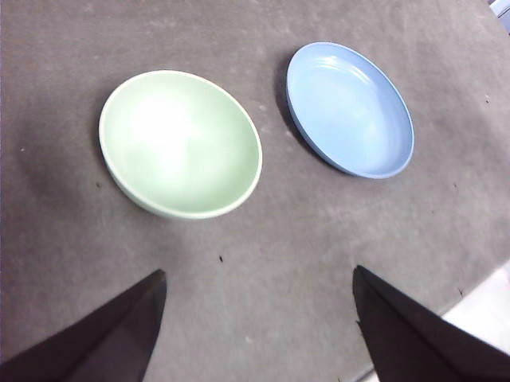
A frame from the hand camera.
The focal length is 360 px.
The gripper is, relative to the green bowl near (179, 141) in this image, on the right.
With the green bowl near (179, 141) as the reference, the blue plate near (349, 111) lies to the right in the picture.
